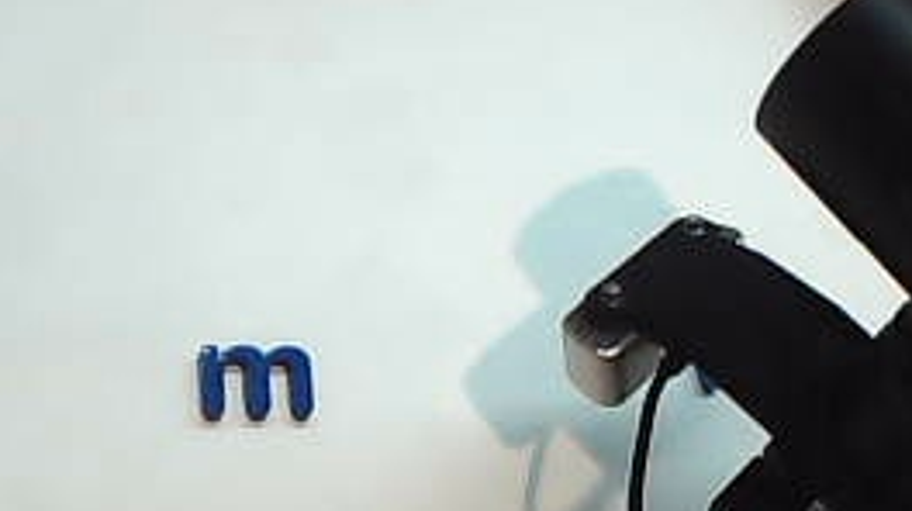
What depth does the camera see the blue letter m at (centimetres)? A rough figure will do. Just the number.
49
